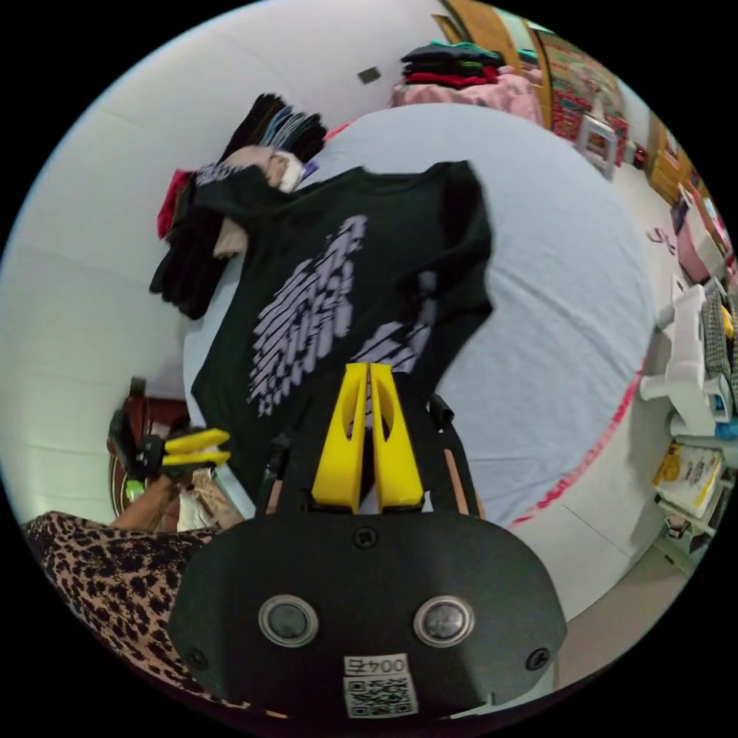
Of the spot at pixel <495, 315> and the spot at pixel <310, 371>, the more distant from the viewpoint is the spot at pixel <310, 371>.
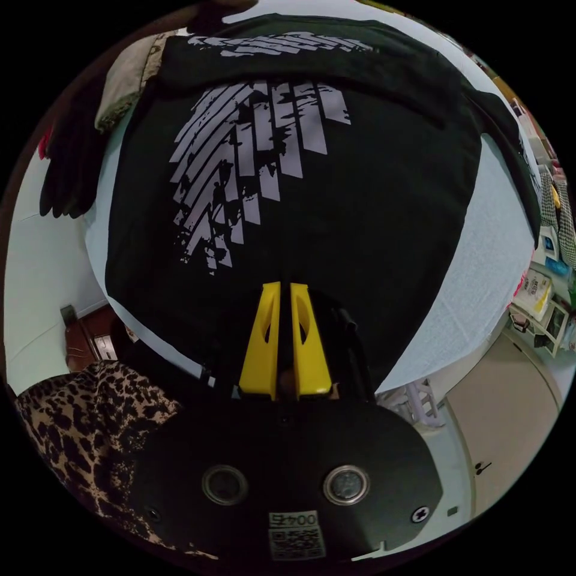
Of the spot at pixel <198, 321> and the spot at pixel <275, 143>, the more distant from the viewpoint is the spot at pixel <198, 321>.
